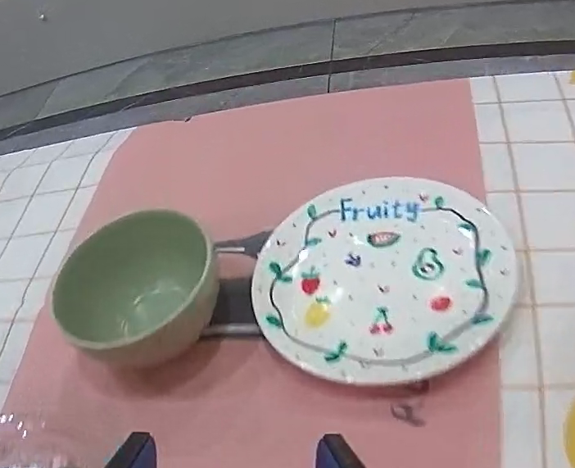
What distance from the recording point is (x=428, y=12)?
4.401 ft

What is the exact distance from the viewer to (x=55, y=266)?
421 millimetres

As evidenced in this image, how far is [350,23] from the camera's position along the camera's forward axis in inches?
54.45

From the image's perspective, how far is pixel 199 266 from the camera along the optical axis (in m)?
0.340

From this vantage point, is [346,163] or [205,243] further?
[346,163]

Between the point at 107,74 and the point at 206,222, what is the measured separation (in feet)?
4.141

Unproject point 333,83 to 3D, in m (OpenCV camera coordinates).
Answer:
(0.096, -0.307, 1.223)

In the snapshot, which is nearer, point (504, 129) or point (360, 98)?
point (504, 129)

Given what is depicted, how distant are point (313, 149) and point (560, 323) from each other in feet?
0.713

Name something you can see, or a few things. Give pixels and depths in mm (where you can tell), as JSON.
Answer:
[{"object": "clear glass bowl", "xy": [10, 462]}, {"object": "pink mat", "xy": [296, 143], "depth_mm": 450}, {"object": "green bowl", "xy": [134, 297], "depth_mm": 359}, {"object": "white fruit-patterned plate", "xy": [386, 280], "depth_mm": 332}]

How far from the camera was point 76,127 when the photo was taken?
4.560 ft

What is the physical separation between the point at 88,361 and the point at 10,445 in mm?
71

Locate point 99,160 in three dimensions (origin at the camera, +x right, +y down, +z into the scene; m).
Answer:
(-0.158, -0.065, 0.502)

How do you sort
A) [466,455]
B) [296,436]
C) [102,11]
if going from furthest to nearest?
[102,11], [296,436], [466,455]

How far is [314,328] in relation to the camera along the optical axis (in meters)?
0.319

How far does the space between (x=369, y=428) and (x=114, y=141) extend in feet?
1.178

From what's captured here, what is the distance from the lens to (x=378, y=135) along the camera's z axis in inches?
17.02

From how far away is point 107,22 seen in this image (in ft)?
4.797
